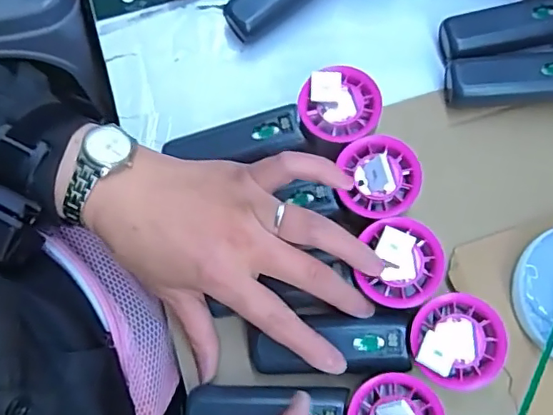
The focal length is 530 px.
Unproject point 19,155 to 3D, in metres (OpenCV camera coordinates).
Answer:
(-0.150, -0.030, 0.318)

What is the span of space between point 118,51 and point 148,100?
0.05m

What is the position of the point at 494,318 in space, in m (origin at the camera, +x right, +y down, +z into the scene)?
(0.134, 0.068, 0.323)

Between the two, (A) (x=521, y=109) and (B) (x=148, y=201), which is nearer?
(B) (x=148, y=201)

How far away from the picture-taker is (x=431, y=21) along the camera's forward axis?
0.44m

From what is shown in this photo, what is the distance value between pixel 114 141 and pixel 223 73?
0.14 meters

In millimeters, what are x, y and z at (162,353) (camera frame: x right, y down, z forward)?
(-87, 113, 414)

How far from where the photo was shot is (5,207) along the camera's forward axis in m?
0.34

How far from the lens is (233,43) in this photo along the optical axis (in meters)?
0.44

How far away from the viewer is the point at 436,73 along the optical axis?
432mm

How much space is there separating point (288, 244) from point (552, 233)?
20.3cm

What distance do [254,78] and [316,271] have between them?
186 mm

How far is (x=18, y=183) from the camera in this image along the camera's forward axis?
1.079 ft

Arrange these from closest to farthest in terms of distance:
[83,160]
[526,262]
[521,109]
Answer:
[83,160] < [526,262] < [521,109]

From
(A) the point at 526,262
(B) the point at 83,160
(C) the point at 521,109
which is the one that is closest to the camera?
(B) the point at 83,160

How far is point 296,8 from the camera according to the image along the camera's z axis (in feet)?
1.42

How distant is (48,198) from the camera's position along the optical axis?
321 mm

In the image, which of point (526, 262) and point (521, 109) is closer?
point (526, 262)

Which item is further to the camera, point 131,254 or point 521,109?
point 521,109

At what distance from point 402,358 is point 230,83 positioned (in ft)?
0.81

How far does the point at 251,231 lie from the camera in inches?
12.28

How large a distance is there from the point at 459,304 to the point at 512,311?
0.220 feet

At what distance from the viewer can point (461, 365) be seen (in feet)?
1.05
